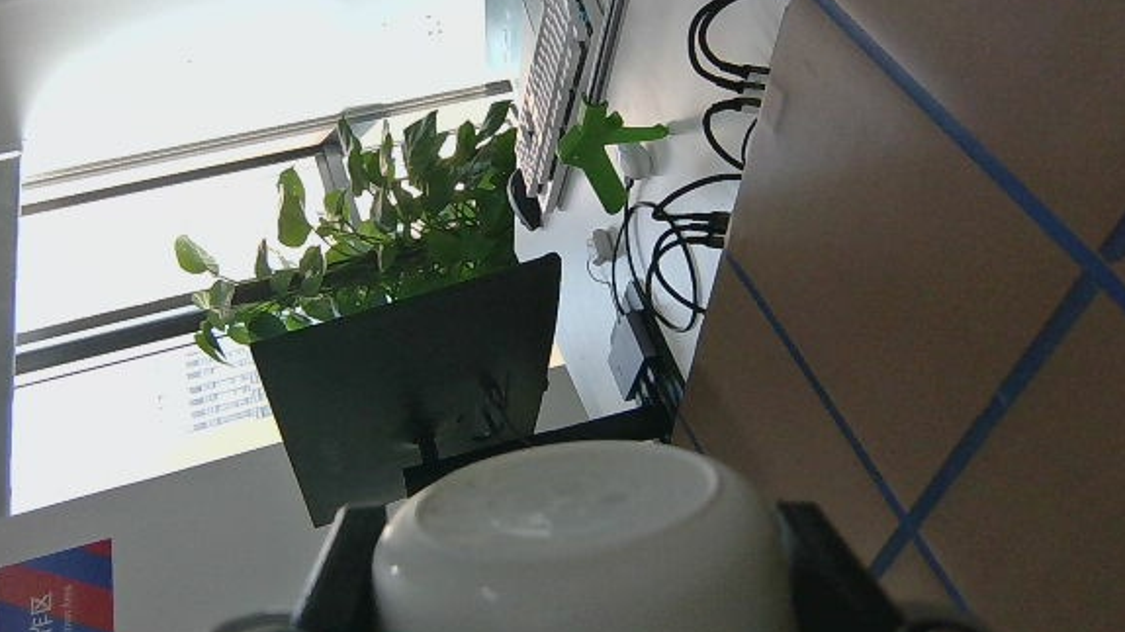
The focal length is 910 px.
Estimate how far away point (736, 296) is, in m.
0.703
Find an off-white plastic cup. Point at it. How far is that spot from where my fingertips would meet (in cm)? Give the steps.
Where the fingertips would meet: at (577, 547), depth ≈ 16.0 cm
Off-white plastic cup: at (591, 562), depth ≈ 10.9 cm
Forward = object depth - fingertip depth = 10.9 - 16.0 = -5.1 cm
Right of the fingertips ≈ -0.2 cm
Down from the fingertips ≈ -1.6 cm
Total distance = √(forward² + right² + down²) = √((-5.1)² + (-0.2)² + (-1.6)²) = 5.3 cm
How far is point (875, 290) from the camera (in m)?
0.529
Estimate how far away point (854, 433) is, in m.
0.588
